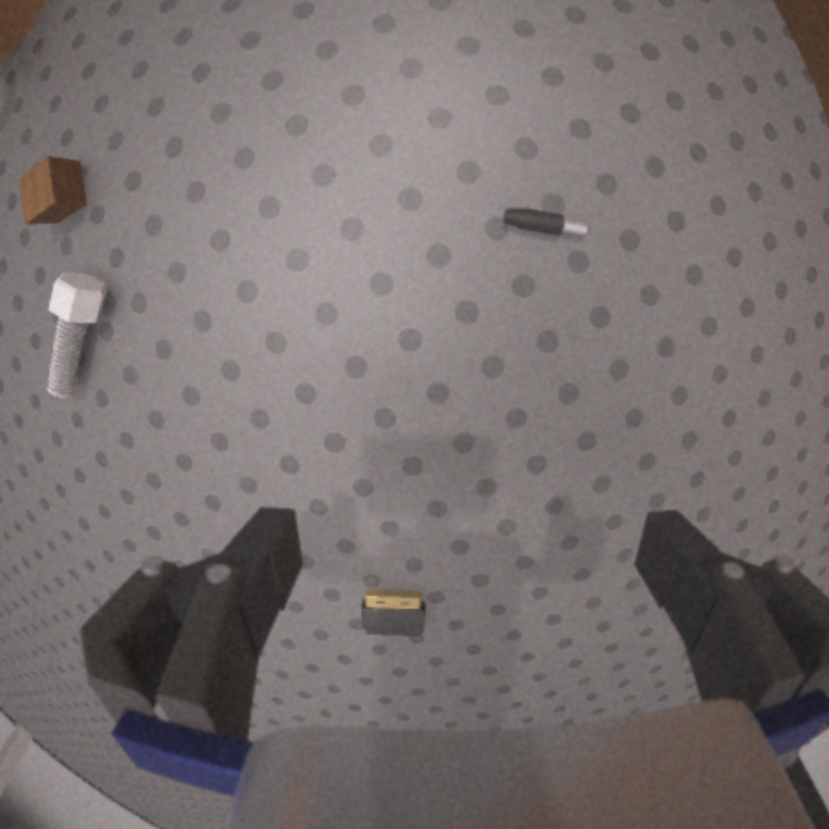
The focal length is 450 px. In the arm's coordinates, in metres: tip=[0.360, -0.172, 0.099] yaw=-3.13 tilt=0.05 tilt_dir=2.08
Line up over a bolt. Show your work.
Bolt: at (76, 310)
Going straight down, the gripper lands at: (453, 407)
Offset right in the picture ≈ -0.166 m
Offset up in the picture ≈ 0.054 m
Picture right, in the arm's axes = (cos(yaw), sin(yaw)) = (cos(-3.13), sin(-3.13)) = (-1.000, -0.012)
Picture up, in the arm's axes = (-sin(yaw), cos(yaw)) = (0.012, -1.000)
Move = offset right · picture right + offset up · picture up = -0.166 · (-1.000, -0.012) + 0.054 · (0.012, -1.000) = (0.167, -0.052) m
New position = tip + move = (0.360, -0.172) + (0.167, -0.052) = (0.527, -0.224) m
Length of the move = √(0.167² + (-0.052)²) = 0.175 m
Lined up before moving (within 0.02 m)? 0.175 ≥ 0.02, so no
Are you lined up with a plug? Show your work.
Plug: at (543, 222)
Going straight down, the gripper lands at: (453, 407)
Offset right in the picture ≈ 0.032 m
Offset up in the picture ≈ 0.080 m
Picture right, in the arm's axes = (cos(yaw), sin(yaw)) = (cos(-3.13), sin(-3.13)) = (-1.000, -0.012)
Picture up, in the arm's axes = (-sin(yaw), cos(yaw)) = (0.012, -1.000)
Move = offset right · picture right + offset up · picture up = 0.032 · (-1.000, -0.012) + 0.080 · (0.012, -1.000) = (-0.031, -0.080) m
New position = tip + move = (0.360, -0.172) + (-0.031, -0.080) = (0.329, -0.252) m
Length of the move = √((-0.031)² + (-0.080)²) = 0.086 m
Lined up (within 0.02 m)? 0.086 ≥ 0.02, so no
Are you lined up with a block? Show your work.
Block: at (52, 191)
Going straight down, the gripper lands at: (453, 407)
Offset right in the picture ≈ -0.177 m
Offset up in the picture ≈ 0.109 m
Picture right, in the arm's axes = (cos(yaw), sin(yaw)) = (cos(-3.13), sin(-3.13)) = (-1.000, -0.012)
Picture up, in the arm's axes = (-sin(yaw), cos(yaw)) = (0.012, -1.000)
Move = offset right · picture right + offset up · picture up = -0.177 · (-1.000, -0.012) + 0.109 · (0.012, -1.000) = (0.178, -0.107) m
New position = tip + move = (0.360, -0.172) + (0.178, -0.107) = (0.538, -0.279) m
Length of the move = √(0.178² + (-0.107)²) = 0.208 m
Lined up (within 0.02 m)? 0.208 ≥ 0.02, so no
